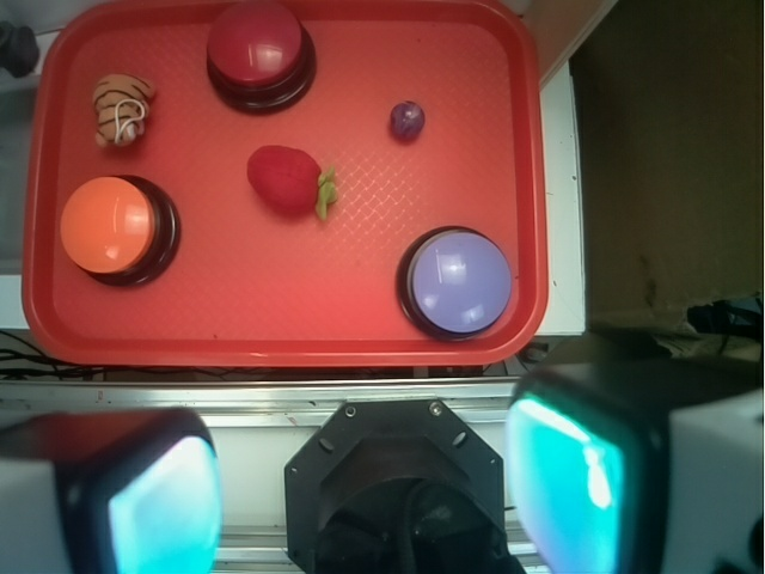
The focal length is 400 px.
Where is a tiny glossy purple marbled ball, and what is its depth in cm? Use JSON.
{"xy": [408, 118], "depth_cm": 27.5}
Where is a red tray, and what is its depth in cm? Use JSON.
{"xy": [287, 329], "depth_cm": 28.0}
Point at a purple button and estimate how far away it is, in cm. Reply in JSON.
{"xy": [458, 282], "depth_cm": 25.5}
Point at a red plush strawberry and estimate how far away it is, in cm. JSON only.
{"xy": [287, 179], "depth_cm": 25.9}
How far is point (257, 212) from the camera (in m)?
0.284
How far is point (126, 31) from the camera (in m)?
0.288
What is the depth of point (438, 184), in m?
0.289
